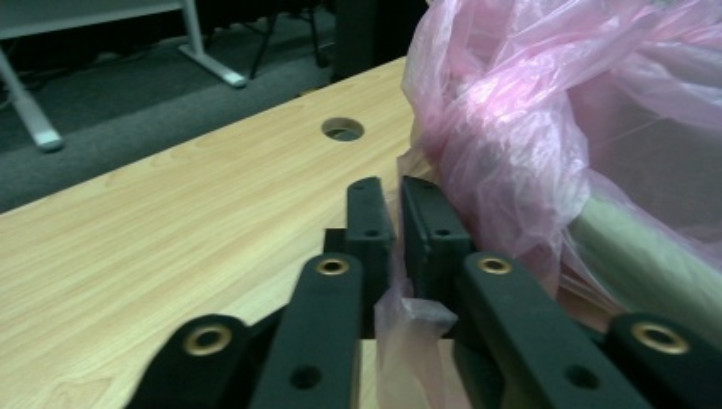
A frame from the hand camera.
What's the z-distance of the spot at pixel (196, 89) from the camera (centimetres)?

around 169.0 centimetres

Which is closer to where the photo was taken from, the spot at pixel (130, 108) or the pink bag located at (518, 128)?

the pink bag located at (518, 128)

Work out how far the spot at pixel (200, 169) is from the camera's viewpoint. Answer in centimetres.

around 35.4 centimetres

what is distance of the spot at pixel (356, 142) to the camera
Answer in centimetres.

around 41.5 centimetres

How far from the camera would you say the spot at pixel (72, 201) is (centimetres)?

around 30.9 centimetres

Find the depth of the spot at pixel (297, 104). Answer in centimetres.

around 45.8 centimetres

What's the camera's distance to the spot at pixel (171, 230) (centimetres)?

around 29.7 centimetres

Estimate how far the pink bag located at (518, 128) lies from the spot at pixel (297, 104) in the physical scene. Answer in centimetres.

around 39.2 centimetres

